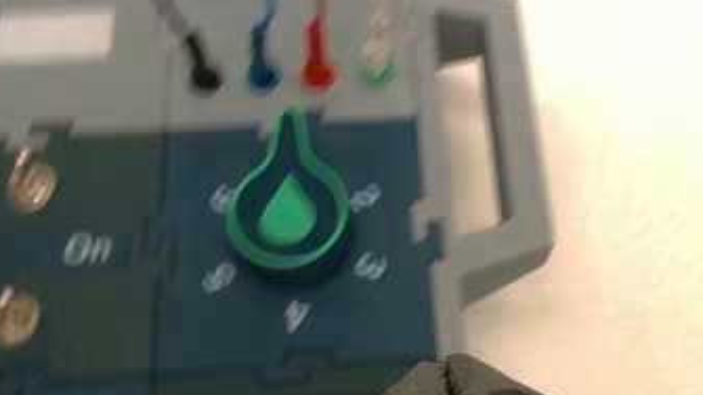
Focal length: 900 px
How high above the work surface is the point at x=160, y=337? 0.086 m
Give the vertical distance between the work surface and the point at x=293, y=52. 0.086 m
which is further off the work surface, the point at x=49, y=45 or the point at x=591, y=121 the point at x=49, y=45
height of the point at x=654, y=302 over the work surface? 0.000 m
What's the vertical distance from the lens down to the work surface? 0.388 m
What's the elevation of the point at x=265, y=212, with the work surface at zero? 0.107 m
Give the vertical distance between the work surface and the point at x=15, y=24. 0.085 m
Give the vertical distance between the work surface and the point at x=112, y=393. 0.086 m
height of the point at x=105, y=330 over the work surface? 0.086 m
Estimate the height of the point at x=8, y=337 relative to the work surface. 0.087 m
